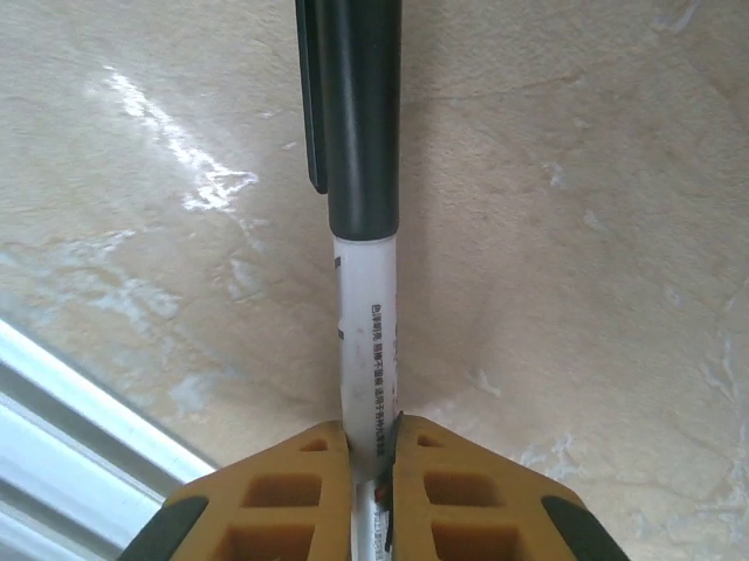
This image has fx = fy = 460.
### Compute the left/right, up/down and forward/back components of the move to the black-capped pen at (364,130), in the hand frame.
Left by 0.1 inches / up by 2.4 inches / back by 0.1 inches

